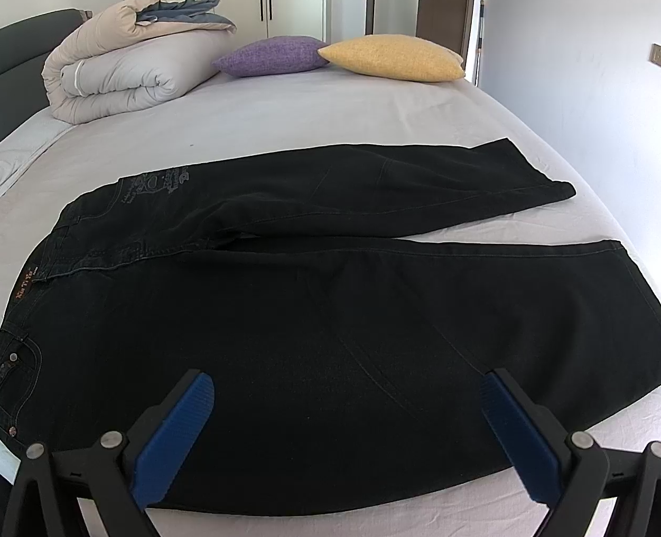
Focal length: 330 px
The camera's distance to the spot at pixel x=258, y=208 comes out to 32.1 cm.
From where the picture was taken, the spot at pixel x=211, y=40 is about 107.3 cm away.
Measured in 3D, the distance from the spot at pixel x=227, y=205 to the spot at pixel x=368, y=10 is 321.2 cm.
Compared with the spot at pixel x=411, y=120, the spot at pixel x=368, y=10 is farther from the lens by 175.4 cm.
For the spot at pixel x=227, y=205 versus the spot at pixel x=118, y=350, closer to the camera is the spot at pixel x=118, y=350.
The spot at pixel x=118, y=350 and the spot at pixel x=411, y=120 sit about 68.1 cm from each other.
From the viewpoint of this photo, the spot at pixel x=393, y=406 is 19.8 cm away.
